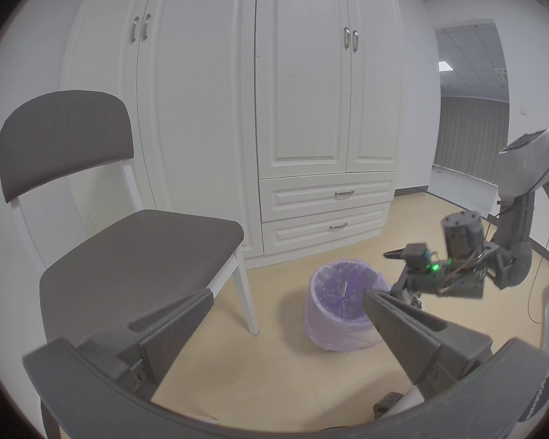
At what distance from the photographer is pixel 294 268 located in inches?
31.91

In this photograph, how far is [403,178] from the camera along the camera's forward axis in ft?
5.110

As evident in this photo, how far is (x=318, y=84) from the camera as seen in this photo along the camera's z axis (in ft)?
1.621

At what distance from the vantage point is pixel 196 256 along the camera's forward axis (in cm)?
24.1

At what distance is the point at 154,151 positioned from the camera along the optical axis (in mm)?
467

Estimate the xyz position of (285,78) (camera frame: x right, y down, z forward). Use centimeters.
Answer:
(3.1, -49.1, 46.3)

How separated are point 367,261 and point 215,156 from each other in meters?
0.880

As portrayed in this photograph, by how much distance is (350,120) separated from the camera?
58.9 centimetres

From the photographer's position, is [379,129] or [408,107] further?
[408,107]

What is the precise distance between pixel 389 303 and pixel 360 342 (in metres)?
0.368

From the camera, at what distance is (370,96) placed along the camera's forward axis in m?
0.552

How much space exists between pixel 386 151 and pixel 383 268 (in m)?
0.615

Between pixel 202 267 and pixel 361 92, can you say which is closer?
pixel 202 267

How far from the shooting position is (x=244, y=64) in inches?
16.20

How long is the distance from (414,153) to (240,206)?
202.7 cm

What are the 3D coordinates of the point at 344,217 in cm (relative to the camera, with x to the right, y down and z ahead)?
(36.2, -0.8, 81.5)

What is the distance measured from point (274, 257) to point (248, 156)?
0.493 metres

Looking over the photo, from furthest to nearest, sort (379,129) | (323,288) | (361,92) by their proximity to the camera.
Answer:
(379,129), (361,92), (323,288)

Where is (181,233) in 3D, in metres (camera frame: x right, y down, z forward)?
(-0.181, 0.028, 0.302)

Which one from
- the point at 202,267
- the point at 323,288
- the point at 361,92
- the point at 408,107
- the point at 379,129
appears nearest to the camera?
the point at 202,267

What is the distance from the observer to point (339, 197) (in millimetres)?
744

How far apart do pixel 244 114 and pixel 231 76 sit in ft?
0.453

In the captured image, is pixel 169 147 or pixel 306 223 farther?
pixel 306 223
